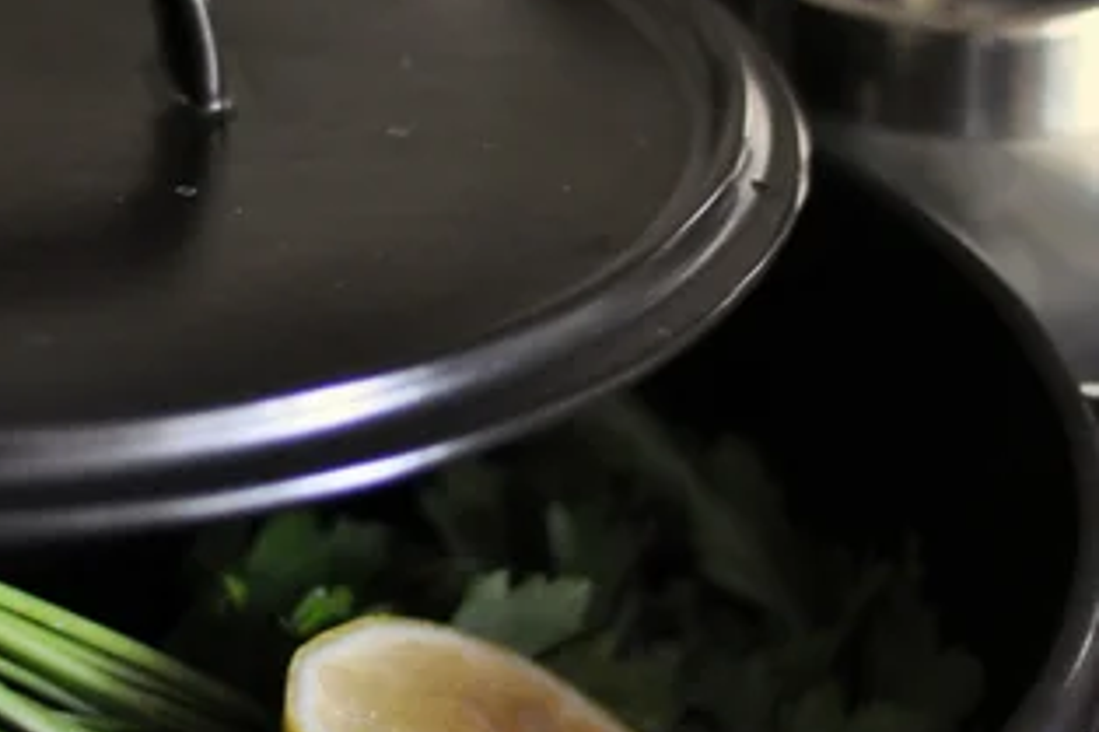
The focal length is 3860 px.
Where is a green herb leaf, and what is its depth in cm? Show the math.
Position in the image: (523, 611)
Edges: (453, 618), (589, 607)
Size in pixels = sqrt((589 - 453)^2 + (618 - 607)^2) = 136 px
Physical size: about 2.1 cm
Depth = focal length * physical size / size in pixels = 3860 * 2.1 / 136 = 59.6 cm
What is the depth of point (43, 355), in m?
0.513
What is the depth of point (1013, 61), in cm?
64.4
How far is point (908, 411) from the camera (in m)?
0.643
